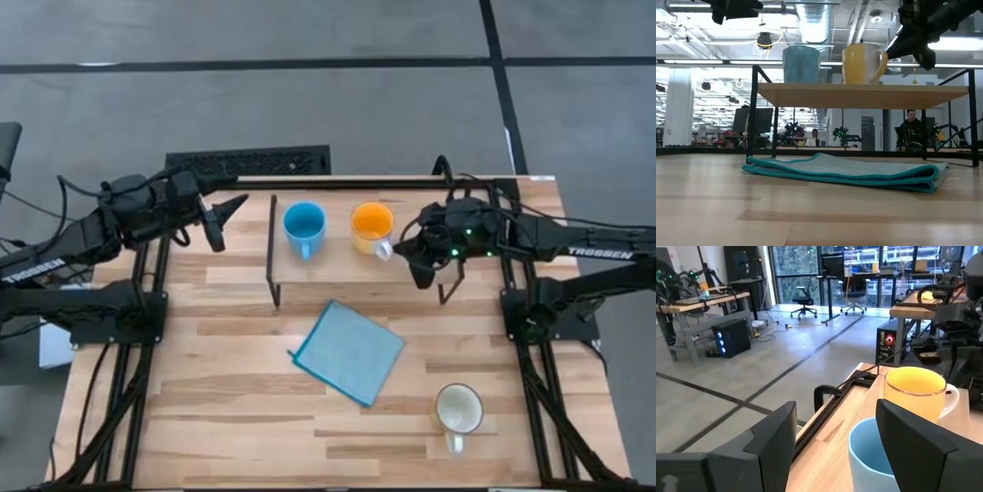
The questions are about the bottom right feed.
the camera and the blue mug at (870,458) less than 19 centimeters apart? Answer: No.
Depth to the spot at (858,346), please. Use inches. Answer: 137.1 inches.
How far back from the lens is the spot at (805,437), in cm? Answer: 57.6 centimeters.
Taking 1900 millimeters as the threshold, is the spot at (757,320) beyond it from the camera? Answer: Yes.
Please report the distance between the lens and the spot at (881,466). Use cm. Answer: 27.1 centimeters.
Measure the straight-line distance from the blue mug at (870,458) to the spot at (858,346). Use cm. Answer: 329.5 centimeters.
